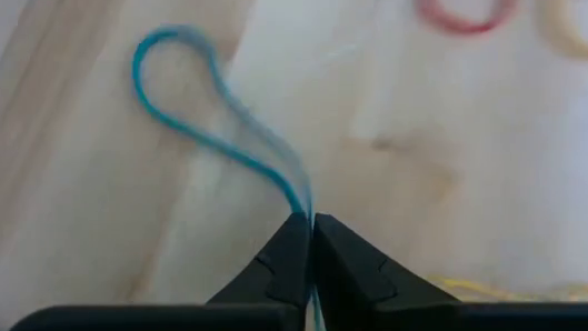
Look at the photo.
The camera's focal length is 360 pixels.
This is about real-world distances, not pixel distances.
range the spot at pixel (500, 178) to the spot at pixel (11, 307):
16.1 centimetres
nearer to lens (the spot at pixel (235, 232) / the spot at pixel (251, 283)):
The spot at pixel (251, 283)
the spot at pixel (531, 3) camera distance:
15.2 centimetres
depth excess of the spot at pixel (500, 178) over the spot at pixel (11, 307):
3.0 centimetres
